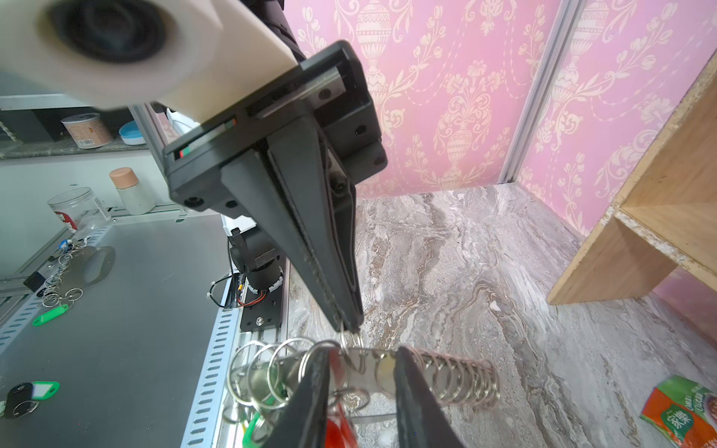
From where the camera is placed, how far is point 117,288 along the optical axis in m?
0.51

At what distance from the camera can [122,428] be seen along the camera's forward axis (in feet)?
1.11

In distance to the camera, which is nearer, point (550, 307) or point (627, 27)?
point (550, 307)

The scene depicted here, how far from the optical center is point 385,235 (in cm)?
63.2

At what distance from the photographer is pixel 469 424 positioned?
34.4cm

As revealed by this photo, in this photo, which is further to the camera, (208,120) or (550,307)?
(550,307)

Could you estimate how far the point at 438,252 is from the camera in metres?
0.59

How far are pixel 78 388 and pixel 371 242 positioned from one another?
539 millimetres

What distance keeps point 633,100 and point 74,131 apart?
1.29 metres

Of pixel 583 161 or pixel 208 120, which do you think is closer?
pixel 208 120

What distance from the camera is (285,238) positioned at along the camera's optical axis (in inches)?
4.02

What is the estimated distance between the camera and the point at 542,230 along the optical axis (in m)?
0.64

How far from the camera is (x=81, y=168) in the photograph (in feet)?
2.21

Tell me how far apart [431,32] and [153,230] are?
0.83 m

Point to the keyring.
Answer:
(355, 358)

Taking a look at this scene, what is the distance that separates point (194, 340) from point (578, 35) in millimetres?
1040

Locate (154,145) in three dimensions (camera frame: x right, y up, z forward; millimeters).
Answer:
(-499, 165, 608)

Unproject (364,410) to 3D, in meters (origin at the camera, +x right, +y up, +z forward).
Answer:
(0.005, -0.255, 0.355)
